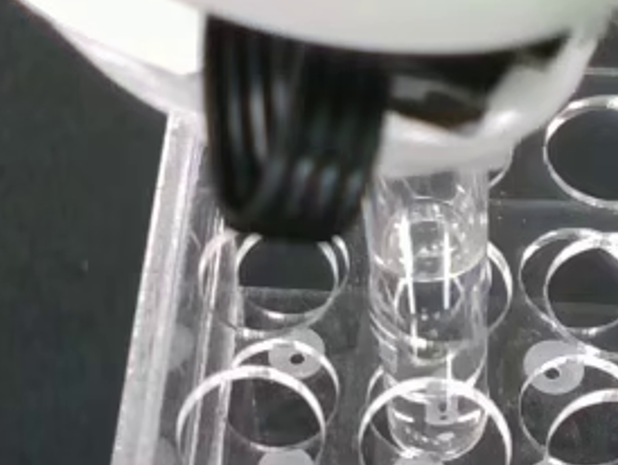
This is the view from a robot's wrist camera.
[request] From this vantage point, how far off is the surface at x=68, y=235?
A: 482 mm
B: 287 mm
C: 809 mm
D: 171 mm
[reply] B
[request] how far the surface at x=68, y=235 from the surface at x=540, y=400
A: 102 mm
B: 50 mm
[reply] A
[request] Based on this photo, what's the distance between the surface at x=140, y=416 and the surface at x=93, y=132?
A: 128 mm
B: 262 mm
[reply] A
[request] Which has the lower depth value, the surface at x=140, y=416 or the surface at x=93, y=132?
A: the surface at x=140, y=416
B: the surface at x=93, y=132
[reply] A
[request] Of the surface at x=177, y=278 and the surface at x=540, y=400, is the latter farther from the camera?
A: Yes
B: No
[reply] A
